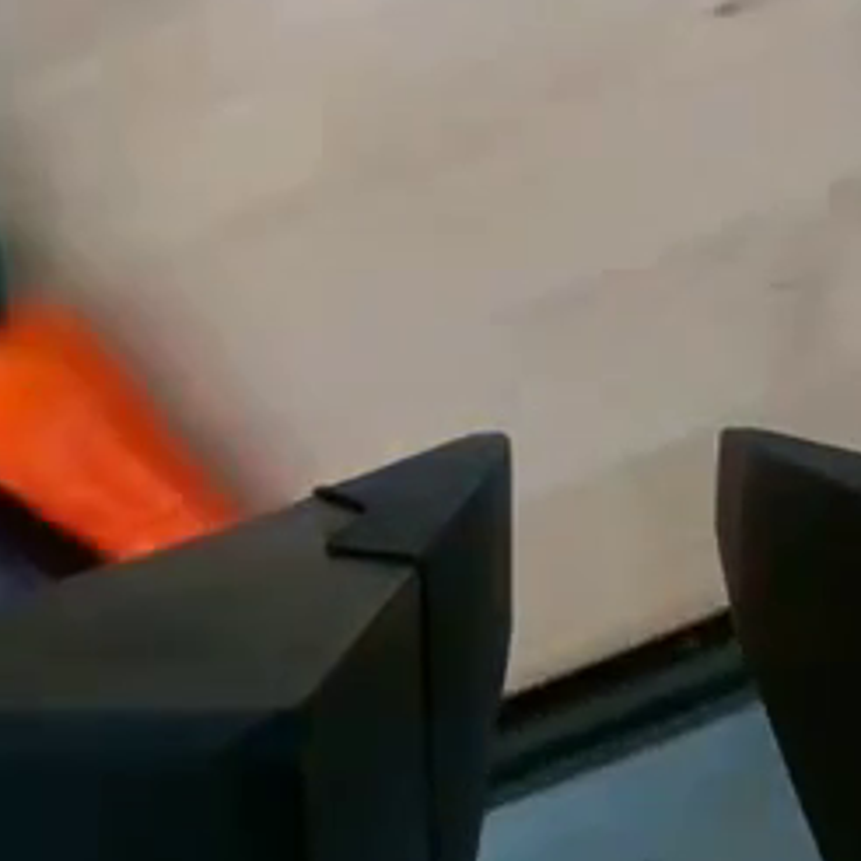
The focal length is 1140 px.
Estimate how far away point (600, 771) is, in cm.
29.3
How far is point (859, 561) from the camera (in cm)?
7.7
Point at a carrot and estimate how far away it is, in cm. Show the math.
Location: (54, 425)
Edges: (21, 503), (144, 380)
Size in the image = sqrt((144 - 21)^2 + (503 - 380)^2) = 174 px
Actual size: about 3.7 cm
Depth = focal length * actual size / size in the image = 1140 * 3.7 / 174 = 24.2 cm
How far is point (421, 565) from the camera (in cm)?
6.3
